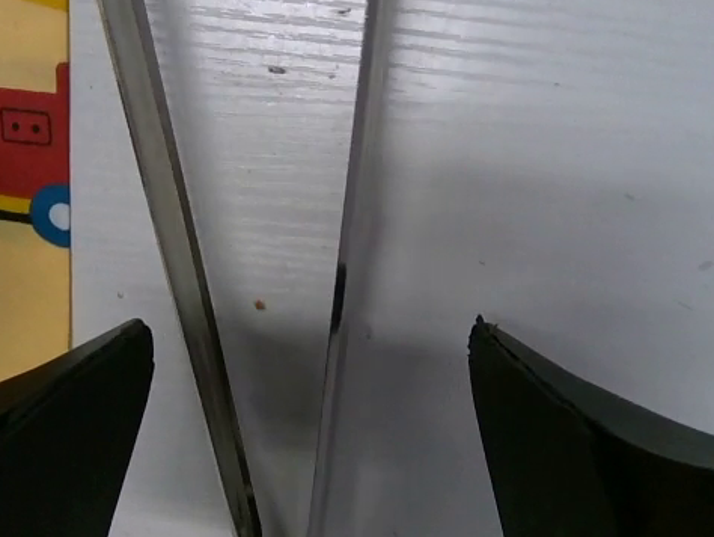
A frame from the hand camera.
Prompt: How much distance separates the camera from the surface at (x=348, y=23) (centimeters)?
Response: It's roughly 14.7 cm from the lens.

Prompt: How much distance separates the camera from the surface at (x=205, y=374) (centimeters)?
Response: It's roughly 17.2 cm from the lens.

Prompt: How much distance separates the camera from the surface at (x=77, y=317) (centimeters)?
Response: It's roughly 17.1 cm from the lens.

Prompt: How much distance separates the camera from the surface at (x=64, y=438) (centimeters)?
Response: It's roughly 9.9 cm from the lens.

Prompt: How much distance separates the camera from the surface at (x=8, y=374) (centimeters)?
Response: It's roughly 17.7 cm from the lens.

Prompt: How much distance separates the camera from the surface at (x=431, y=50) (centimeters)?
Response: It's roughly 14.7 cm from the lens.

